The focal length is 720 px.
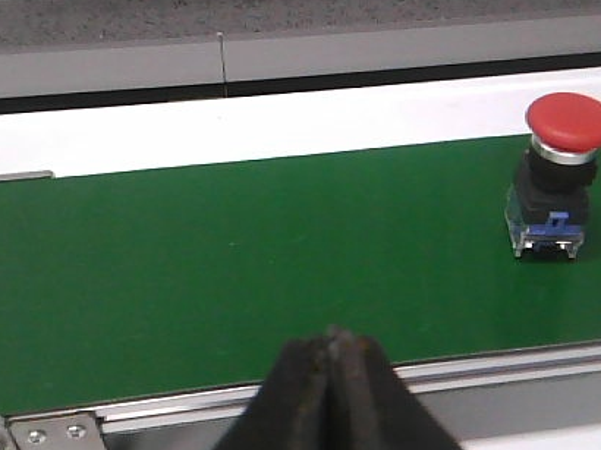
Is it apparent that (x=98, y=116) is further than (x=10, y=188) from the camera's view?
Yes

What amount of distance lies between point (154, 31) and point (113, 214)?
20.0 centimetres

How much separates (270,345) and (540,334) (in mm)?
119

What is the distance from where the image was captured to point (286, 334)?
1.054 ft

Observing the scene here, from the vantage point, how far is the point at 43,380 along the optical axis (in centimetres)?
30.7

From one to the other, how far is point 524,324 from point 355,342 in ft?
0.748

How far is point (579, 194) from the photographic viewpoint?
12.66 inches

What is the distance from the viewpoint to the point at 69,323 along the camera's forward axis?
1.080ft

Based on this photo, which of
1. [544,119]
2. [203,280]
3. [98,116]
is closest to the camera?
[544,119]

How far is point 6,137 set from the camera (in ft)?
1.781

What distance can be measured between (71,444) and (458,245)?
0.200 metres

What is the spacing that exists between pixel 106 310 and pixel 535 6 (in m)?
0.397

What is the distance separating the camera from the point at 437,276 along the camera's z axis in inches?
13.49

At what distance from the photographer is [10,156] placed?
0.526 meters

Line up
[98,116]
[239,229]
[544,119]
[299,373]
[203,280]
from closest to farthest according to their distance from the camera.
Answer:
[299,373] → [544,119] → [203,280] → [239,229] → [98,116]

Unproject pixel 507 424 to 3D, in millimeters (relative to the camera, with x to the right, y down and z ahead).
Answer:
(105, 101, 362)

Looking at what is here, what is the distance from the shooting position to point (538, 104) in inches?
12.57

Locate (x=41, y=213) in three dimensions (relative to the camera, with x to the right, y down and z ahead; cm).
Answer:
(-13.5, -0.6, 38.3)

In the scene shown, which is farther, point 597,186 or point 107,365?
point 597,186

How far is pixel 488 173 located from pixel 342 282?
115 millimetres

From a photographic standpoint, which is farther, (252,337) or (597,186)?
(597,186)

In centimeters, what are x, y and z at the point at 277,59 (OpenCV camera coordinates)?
(-1.8, -13.0, 56.5)

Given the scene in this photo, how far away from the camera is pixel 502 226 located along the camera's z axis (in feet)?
1.198
